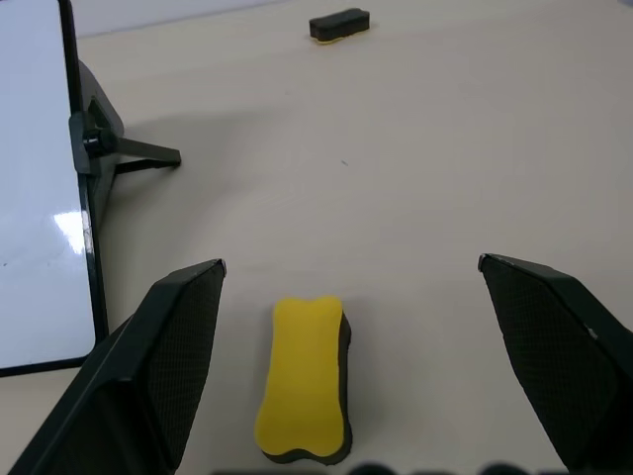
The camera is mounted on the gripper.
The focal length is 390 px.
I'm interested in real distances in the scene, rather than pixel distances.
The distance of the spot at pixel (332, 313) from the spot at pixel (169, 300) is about 10.6 cm.
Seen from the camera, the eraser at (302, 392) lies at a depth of 15.0 cm.
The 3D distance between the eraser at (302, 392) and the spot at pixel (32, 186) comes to 17.2 cm.
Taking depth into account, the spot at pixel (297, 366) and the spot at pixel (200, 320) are 8.4 cm apart.
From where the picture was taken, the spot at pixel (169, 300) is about 7.2 cm away.
